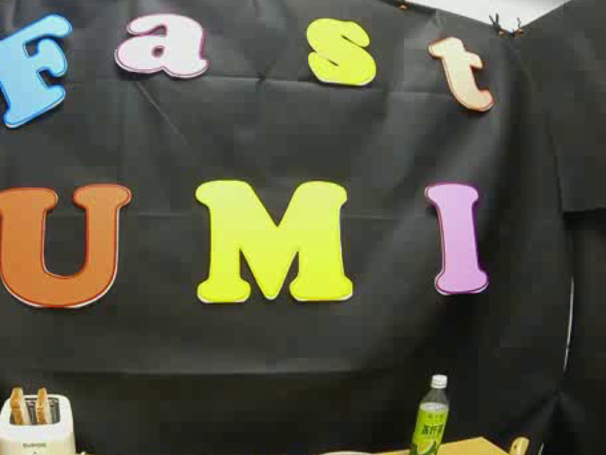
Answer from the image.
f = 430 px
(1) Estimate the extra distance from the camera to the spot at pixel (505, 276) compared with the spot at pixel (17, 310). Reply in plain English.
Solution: In this image, the spot at pixel (505, 276) is behind the spot at pixel (17, 310) by roughly 33.5 centimetres.
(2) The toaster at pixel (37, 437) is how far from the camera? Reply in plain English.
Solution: The camera sees the toaster at pixel (37, 437) at a depth of 43.8 centimetres.
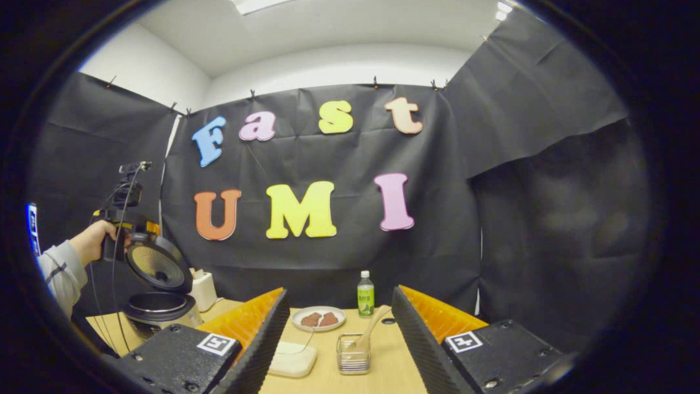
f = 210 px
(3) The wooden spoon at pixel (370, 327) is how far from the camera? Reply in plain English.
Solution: The camera sees the wooden spoon at pixel (370, 327) at a depth of 40.0 centimetres.
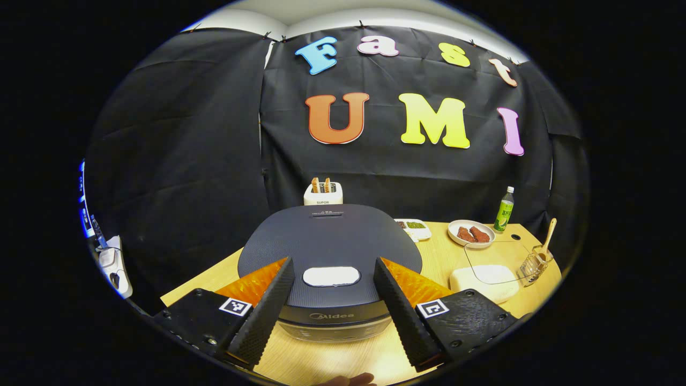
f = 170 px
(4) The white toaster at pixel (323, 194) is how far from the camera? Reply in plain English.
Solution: The camera sees the white toaster at pixel (323, 194) at a depth of 52.2 centimetres.
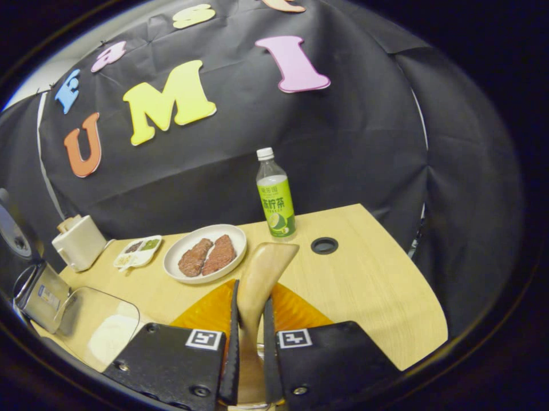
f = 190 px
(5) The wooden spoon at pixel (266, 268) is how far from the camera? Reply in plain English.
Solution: The camera sees the wooden spoon at pixel (266, 268) at a depth of 10.9 centimetres.
